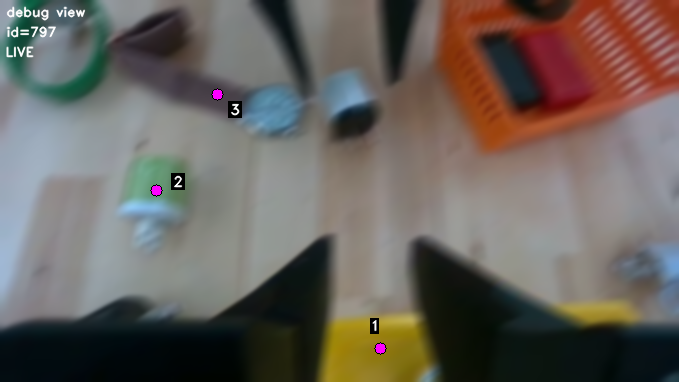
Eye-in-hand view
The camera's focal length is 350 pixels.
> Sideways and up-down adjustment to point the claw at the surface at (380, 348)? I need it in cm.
1.3 cm right; 9.9 cm down
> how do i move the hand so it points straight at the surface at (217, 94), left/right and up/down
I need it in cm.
9.7 cm left; 3.5 cm up
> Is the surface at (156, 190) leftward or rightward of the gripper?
left
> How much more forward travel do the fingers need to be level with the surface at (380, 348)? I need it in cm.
6.0 cm
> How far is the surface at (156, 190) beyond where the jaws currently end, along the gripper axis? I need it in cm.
8.5 cm
